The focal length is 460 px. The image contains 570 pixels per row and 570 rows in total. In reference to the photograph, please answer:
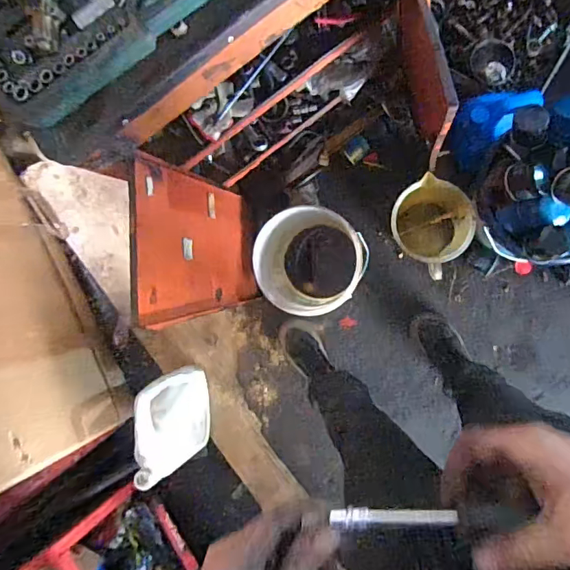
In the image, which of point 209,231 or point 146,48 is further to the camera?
point 209,231

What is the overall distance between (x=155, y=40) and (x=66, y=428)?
1.12m

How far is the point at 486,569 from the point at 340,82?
2.976 feet

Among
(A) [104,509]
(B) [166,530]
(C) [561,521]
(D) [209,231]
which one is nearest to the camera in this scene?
(C) [561,521]

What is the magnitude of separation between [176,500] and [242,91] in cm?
114.8

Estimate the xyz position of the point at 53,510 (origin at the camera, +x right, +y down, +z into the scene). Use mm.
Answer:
(-541, 525, 1227)

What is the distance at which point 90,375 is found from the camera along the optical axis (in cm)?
145.2

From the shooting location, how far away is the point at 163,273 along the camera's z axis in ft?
2.64

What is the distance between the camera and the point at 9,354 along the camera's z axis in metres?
1.35

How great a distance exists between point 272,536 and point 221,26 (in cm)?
58.2

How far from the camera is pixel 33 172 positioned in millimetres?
1569

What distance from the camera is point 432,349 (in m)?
1.29

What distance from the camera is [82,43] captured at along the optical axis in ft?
1.86

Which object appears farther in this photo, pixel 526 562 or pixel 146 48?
pixel 146 48

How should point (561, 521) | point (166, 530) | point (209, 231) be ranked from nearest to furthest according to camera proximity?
point (561, 521)
point (209, 231)
point (166, 530)

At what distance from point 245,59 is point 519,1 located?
97.6cm

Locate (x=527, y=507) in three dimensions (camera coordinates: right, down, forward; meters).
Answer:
(0.150, 0.135, 0.284)

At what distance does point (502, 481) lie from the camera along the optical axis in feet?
0.97

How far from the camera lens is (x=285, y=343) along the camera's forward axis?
1403 mm

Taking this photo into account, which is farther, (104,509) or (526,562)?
(104,509)

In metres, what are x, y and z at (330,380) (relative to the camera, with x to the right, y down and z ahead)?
(0.138, 0.267, 1.358)

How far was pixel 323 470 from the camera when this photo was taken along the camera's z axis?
134.5 cm

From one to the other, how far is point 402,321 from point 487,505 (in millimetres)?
1103
